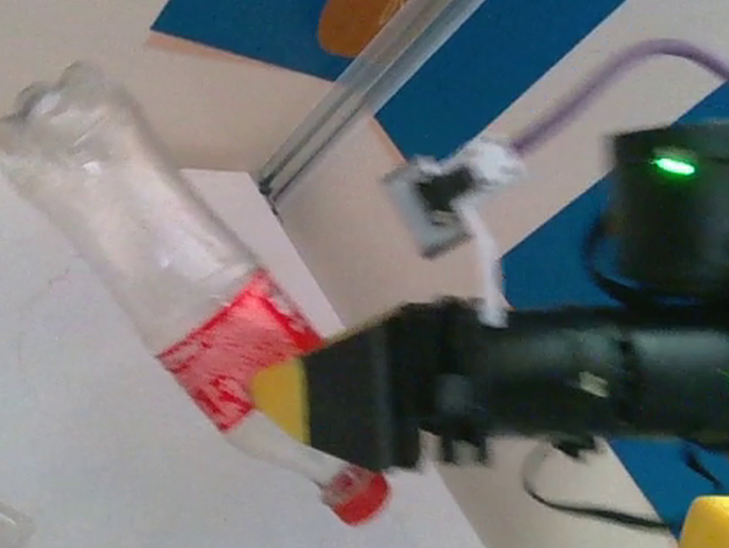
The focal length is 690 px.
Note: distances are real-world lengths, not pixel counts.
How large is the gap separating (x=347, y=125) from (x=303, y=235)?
137 millimetres

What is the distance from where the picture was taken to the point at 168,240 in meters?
0.28

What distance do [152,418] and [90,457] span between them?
2.24 inches

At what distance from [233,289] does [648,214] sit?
0.17 meters

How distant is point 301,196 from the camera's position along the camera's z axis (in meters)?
0.81

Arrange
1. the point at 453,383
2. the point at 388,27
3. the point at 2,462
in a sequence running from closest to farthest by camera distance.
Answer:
the point at 453,383
the point at 2,462
the point at 388,27

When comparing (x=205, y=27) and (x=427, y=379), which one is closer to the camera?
(x=427, y=379)

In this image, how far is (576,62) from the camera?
64.7 cm

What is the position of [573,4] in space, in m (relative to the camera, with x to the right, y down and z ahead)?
(0.190, -0.246, 0.644)

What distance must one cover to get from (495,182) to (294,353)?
4.34 inches

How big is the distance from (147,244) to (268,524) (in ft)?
0.89

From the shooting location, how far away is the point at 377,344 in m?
0.26

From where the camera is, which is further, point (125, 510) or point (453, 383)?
point (125, 510)

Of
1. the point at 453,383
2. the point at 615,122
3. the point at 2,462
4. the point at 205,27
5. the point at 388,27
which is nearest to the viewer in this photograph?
the point at 453,383

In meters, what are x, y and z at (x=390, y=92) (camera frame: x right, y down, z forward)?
(0.026, -0.193, 0.743)

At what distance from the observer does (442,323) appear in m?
0.27

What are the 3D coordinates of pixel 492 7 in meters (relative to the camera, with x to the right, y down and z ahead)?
(0.123, -0.259, 0.682)

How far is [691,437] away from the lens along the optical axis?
27.3 centimetres

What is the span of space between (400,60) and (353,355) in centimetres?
52.4

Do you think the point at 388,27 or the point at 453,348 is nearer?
the point at 453,348

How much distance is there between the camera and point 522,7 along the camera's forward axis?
2.194 feet

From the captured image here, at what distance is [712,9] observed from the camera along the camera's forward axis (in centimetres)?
59.0

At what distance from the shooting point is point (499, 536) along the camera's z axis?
27.94 inches
